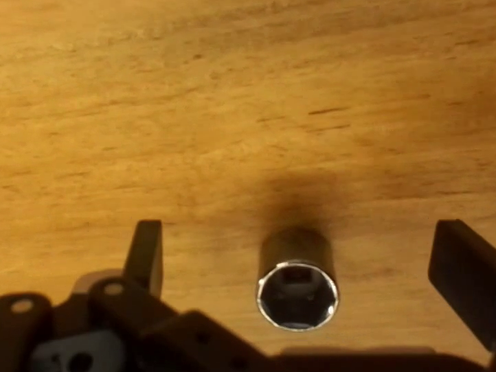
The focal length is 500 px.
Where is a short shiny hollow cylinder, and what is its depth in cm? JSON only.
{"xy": [297, 294], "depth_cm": 16.7}
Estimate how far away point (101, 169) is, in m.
0.191
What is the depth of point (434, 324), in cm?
19.2
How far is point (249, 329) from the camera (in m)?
0.204
